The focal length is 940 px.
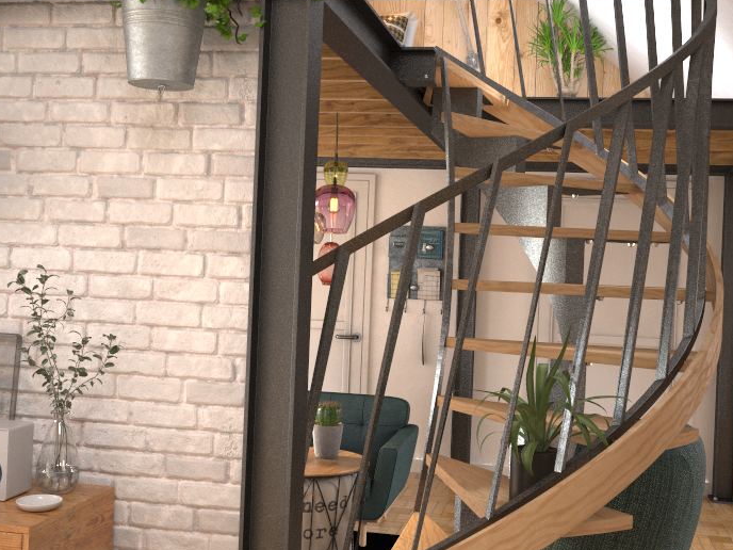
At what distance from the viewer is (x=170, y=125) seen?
2.69m

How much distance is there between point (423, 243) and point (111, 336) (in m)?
4.81

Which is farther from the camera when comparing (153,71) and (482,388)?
(482,388)

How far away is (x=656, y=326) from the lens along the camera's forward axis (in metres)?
6.94

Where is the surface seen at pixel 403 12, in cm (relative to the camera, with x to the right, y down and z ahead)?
(29, -204, 729)

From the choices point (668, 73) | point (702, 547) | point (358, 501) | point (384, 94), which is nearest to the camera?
point (358, 501)

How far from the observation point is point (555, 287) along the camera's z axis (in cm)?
362

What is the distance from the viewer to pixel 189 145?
105 inches

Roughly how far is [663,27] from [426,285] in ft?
9.21

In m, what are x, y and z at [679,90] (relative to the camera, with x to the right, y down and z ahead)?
(1.31, -0.77, 3.89)

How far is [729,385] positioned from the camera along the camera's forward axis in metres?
6.76

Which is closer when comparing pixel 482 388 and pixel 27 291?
pixel 27 291

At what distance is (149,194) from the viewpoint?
270 cm

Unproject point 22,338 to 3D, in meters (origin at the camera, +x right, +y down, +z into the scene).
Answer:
(-1.00, 0.18, 2.79)

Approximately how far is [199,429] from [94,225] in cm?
66

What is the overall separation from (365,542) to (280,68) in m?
3.52

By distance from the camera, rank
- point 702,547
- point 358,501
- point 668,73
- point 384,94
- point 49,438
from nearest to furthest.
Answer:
1. point 49,438
2. point 358,501
3. point 668,73
4. point 384,94
5. point 702,547

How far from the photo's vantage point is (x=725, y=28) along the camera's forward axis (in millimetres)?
4446

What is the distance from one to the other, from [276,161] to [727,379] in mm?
5176

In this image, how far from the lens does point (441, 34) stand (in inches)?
285

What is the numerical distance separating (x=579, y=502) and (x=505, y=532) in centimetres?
24

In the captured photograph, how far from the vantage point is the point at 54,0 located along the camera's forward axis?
9.08 feet

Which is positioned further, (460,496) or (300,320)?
(460,496)
